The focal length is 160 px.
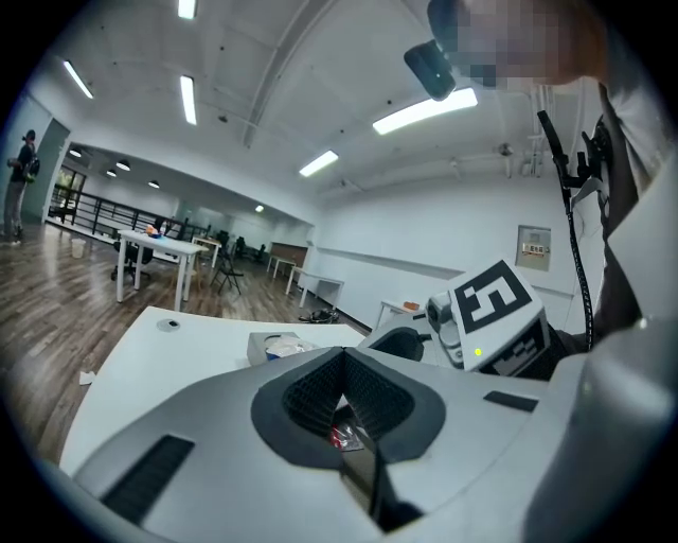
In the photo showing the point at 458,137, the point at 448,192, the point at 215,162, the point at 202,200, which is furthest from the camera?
the point at 202,200

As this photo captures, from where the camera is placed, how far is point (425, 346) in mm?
141

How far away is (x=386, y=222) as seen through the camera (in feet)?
10.126

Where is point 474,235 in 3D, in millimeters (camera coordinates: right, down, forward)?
(1864, -476, 1861)

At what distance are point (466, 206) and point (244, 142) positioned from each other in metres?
4.893

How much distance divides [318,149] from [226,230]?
13.446 ft

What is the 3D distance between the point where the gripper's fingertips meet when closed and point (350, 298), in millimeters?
3474

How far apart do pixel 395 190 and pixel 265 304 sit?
3371mm

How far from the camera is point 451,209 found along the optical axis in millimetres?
2143

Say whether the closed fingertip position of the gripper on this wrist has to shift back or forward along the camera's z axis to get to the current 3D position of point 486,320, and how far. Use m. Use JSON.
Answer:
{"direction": "back", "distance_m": 0.026}

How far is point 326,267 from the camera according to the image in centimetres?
437.4

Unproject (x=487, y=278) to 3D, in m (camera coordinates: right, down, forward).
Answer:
(0.119, 0.007, 0.104)

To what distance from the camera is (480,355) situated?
0.241ft

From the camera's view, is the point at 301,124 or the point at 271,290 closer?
the point at 301,124

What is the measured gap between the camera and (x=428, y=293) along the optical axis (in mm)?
2316

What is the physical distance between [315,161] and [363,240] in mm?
1852

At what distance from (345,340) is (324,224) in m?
4.503

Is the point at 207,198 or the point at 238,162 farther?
the point at 207,198

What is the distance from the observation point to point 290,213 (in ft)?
13.959

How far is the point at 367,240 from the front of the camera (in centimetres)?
338.6

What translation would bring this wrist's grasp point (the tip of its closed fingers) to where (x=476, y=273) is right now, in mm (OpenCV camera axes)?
(111, -50, 8)

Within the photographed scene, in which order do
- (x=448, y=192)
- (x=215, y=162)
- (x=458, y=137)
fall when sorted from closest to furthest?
1. (x=458, y=137)
2. (x=448, y=192)
3. (x=215, y=162)

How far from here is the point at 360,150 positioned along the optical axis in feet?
8.659

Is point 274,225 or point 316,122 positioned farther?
point 274,225

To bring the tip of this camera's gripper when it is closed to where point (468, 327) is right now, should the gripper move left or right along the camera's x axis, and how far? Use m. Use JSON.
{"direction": "right", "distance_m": 0.083}

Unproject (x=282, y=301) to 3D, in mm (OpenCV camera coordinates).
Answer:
(-1218, 659, 3158)

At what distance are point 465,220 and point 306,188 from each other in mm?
4094
